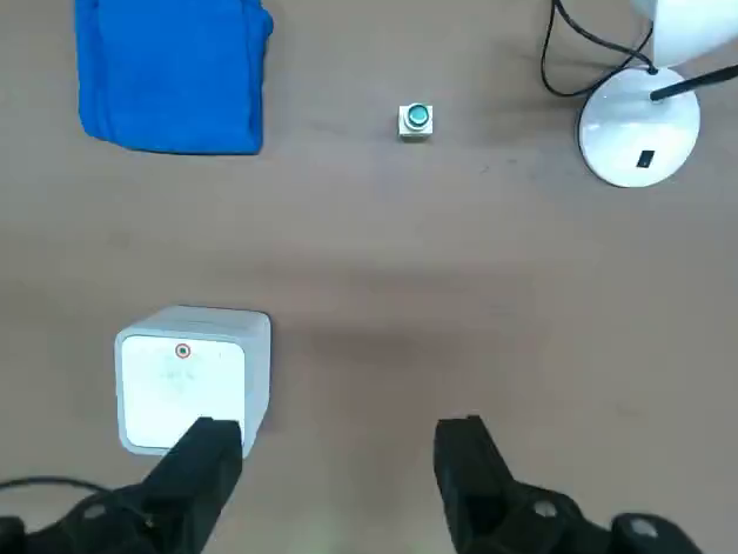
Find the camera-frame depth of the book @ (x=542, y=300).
can't see any book
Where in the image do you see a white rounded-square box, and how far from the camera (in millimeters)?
(x=192, y=376), 487 millimeters
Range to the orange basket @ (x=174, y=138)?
not visible
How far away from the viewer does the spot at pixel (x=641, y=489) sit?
639 millimeters
